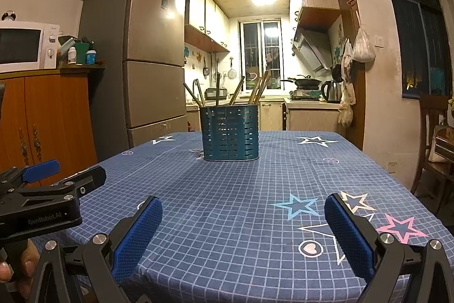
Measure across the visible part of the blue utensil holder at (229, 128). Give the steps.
True size: about 14.2 cm
Edges: (202, 133), (257, 132)
Size in pixels = sqrt((257 - 202)^2 + (133 - 132)^2) = 55 px
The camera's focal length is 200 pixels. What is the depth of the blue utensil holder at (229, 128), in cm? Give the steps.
Depth = focal length * true size / size in pixels = 200 * 14.2 / 55 = 51.6 cm
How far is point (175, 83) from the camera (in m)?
1.27
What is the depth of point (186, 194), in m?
0.34
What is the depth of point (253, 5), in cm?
277.7
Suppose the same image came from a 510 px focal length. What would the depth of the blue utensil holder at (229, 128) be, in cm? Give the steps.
Depth = focal length * true size / size in pixels = 510 * 14.2 / 55 = 131.7 cm
